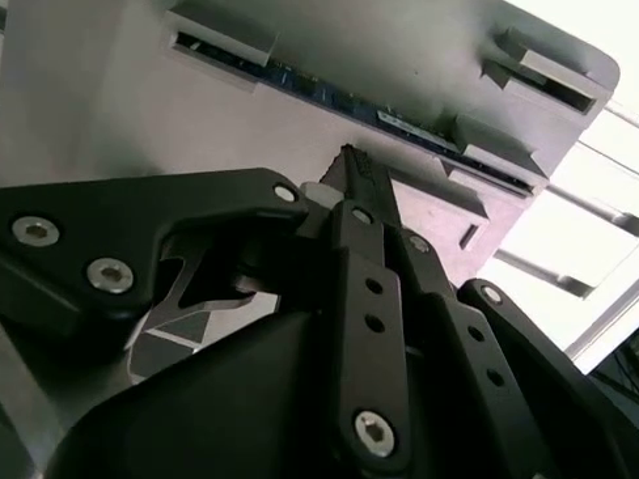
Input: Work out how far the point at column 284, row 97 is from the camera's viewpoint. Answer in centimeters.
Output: I'd estimate 19.6 cm.
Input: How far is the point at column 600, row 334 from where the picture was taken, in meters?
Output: I'd estimate 0.266 m.
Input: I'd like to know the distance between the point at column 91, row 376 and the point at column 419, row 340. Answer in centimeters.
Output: 6.0 cm or so.
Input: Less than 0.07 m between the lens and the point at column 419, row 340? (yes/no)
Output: No.
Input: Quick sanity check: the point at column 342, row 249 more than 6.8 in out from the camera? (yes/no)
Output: No.
